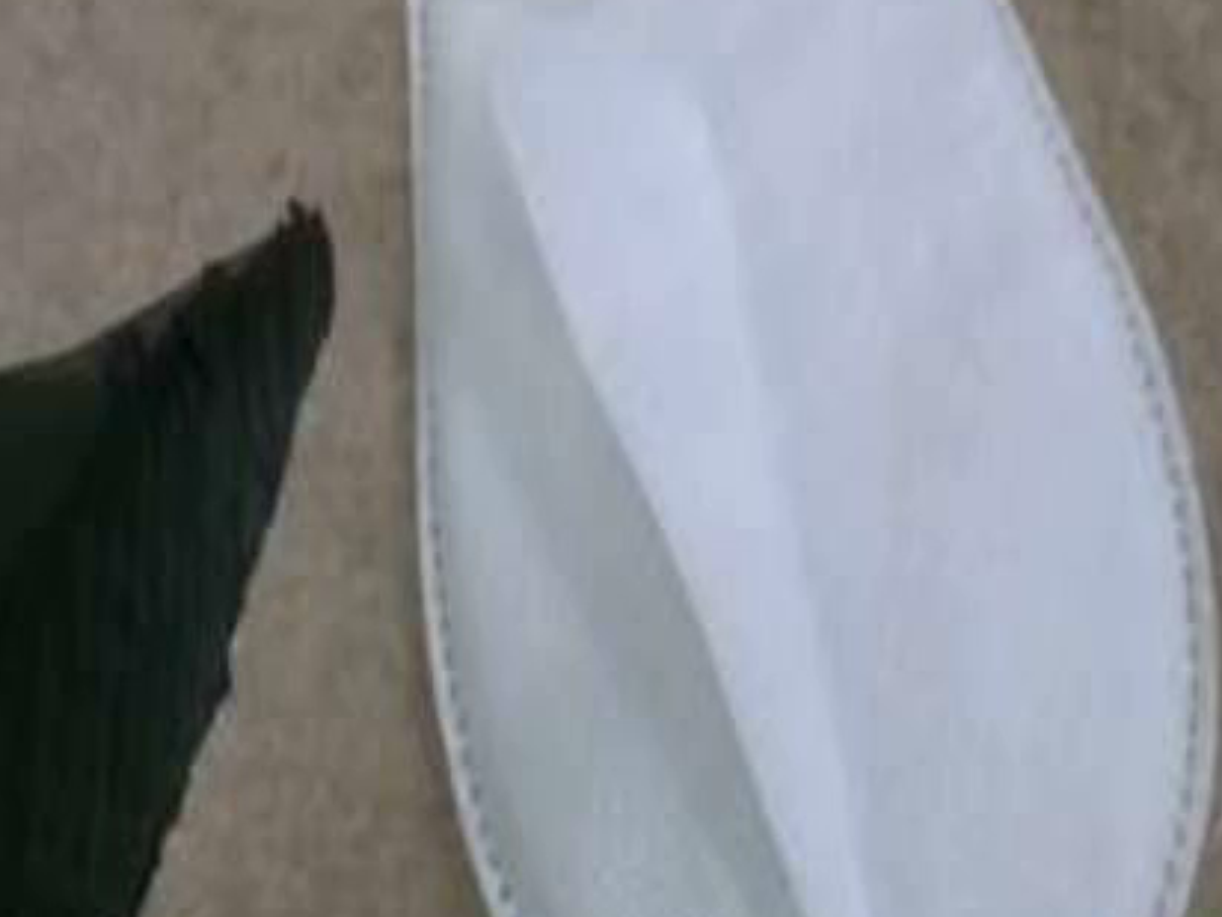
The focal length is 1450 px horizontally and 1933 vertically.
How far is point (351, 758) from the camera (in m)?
0.206
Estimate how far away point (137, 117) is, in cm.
24.6
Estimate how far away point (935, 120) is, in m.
0.218
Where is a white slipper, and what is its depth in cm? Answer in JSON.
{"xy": [823, 583], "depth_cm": 19.5}
